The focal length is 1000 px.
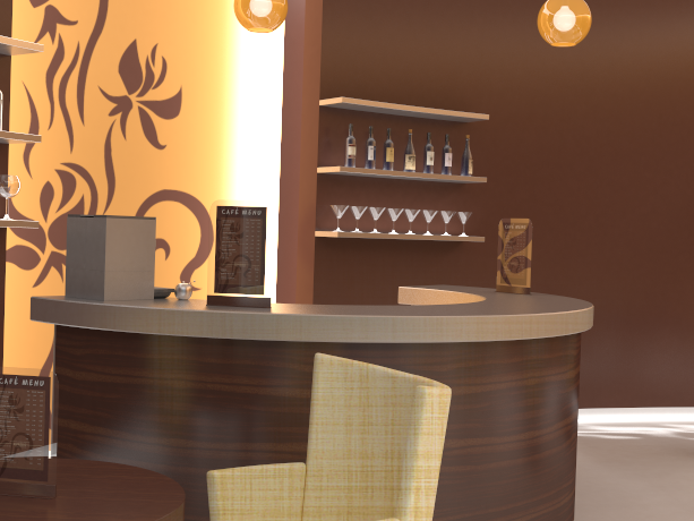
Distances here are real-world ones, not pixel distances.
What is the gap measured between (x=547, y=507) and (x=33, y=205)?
3.53m

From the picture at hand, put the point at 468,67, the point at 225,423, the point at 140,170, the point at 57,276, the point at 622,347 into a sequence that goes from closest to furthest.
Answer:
the point at 225,423
the point at 57,276
the point at 140,170
the point at 468,67
the point at 622,347

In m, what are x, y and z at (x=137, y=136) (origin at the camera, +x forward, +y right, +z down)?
(6.54, -1.37, -0.81)

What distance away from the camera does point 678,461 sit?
6515 mm

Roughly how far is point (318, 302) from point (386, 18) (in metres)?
2.03

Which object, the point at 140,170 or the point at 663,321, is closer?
the point at 140,170

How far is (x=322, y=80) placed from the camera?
6650 millimetres

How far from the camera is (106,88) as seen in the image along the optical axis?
6.36 metres

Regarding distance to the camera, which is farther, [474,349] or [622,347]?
[622,347]

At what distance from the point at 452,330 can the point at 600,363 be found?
441cm

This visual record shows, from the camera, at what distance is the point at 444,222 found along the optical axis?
7281 millimetres

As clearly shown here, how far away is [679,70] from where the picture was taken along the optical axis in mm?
7980

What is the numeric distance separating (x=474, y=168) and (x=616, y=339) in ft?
5.99

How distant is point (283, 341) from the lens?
3.70 metres

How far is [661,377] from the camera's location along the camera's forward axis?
316 inches

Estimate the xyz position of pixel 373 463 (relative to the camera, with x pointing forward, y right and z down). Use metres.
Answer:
(3.05, 0.08, 0.62)

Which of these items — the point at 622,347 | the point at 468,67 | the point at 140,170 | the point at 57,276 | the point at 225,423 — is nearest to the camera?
the point at 225,423

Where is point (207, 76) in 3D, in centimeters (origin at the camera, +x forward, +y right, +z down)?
(692, -96, -127)

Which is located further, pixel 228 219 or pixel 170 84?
pixel 170 84

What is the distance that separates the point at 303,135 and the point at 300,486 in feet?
13.1

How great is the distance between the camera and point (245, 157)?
719 centimetres

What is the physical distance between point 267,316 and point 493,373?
0.96 m

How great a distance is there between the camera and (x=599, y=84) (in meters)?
7.78
